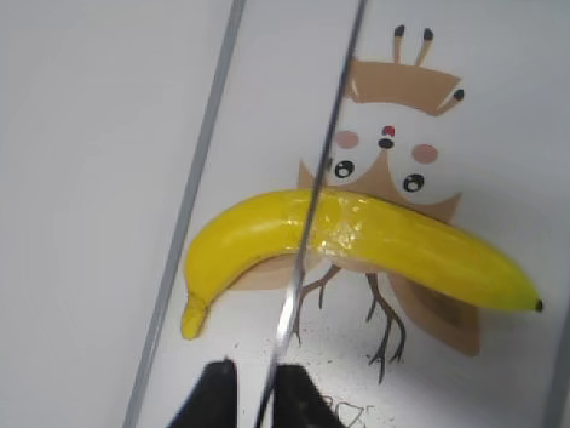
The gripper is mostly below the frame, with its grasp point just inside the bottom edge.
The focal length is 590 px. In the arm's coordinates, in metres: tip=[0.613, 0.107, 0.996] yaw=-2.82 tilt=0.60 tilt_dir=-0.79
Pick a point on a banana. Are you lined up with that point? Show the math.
Banana: pixel (357, 227)
Where the gripper would land if lowered vertically: (361, 377)
Gap right in the picture: about 0.003 m
Gap up in the picture: about 0.075 m
Picture right, in the arm's axes = (cos(yaw), sin(yaw)) = (cos(-2.82), sin(-2.82)) = (-0.949, -0.316)
Picture up, in the arm's axes = (-sin(yaw), cos(yaw)) = (0.316, -0.949)
Move = gap right * picture right + gap up * picture up = 0.003 * (-0.949, -0.316) + 0.075 * (0.316, -0.949) = (0.021, -0.072) m
New position = tip + move = (0.613, 0.107) + (0.021, -0.072) = (0.634, 0.035) m
Distance to move = sqrt(0.021^2 + (-0.072)^2) = 0.075 m
Lined up (within 0.02 m)? 0.075 >= 0.02, so no
